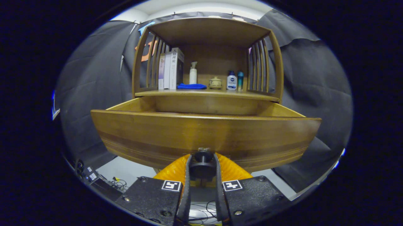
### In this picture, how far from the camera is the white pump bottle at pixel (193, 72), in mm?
559 mm.

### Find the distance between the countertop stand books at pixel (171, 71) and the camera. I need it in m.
0.46 m.

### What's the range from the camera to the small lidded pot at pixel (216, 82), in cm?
55 cm.

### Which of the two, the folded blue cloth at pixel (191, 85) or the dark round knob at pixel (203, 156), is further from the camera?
The folded blue cloth.

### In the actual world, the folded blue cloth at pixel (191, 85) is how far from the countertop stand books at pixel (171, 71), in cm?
14 cm.

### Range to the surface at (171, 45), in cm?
52 cm.

